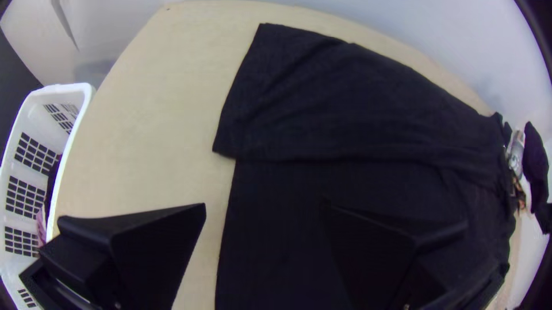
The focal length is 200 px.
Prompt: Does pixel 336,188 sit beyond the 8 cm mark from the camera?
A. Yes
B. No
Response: A.

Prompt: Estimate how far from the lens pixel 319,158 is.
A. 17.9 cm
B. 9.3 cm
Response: A.

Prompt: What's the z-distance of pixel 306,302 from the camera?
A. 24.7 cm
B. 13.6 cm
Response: B.

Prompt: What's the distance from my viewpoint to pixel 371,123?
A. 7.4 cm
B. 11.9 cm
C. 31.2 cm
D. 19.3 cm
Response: D.

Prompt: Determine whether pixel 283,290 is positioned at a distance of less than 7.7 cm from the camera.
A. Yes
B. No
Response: B.

